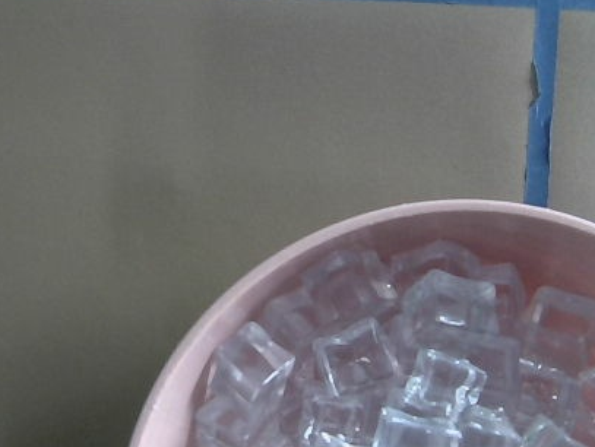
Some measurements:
(1) Camera distance of the surface at (x=585, y=360)?
1: 12.4 cm
2: 24.2 cm
Solution: 2
(2) Tell me the distance between the camera and the surface at (x=385, y=355).
1: 15.9 cm
2: 23.6 cm
Solution: 2
(3) How far is the surface at (x=385, y=355) from the surface at (x=585, y=360)?
1: 7.1 cm
2: 15.5 cm
Solution: 1
(4) What's the distance to the surface at (x=404, y=86) from the camera position?
1: 14.9 cm
2: 58.7 cm
3: 29.6 cm
4: 7.5 cm
Solution: 3
(5) Taking 10 cm as the threshold, is the surface at (x=464, y=231) beyond it from the camera?
1: No
2: Yes
Solution: 2
